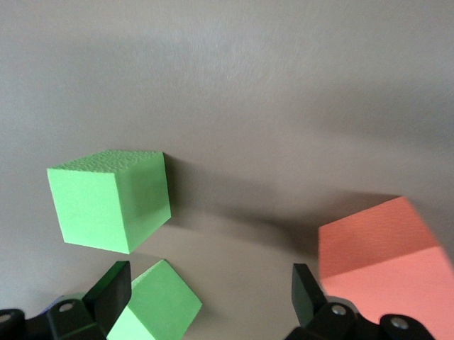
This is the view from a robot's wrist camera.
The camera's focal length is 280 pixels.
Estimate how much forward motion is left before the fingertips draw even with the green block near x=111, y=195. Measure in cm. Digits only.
1.9
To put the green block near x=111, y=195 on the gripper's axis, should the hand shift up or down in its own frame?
up
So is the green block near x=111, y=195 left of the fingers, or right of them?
left
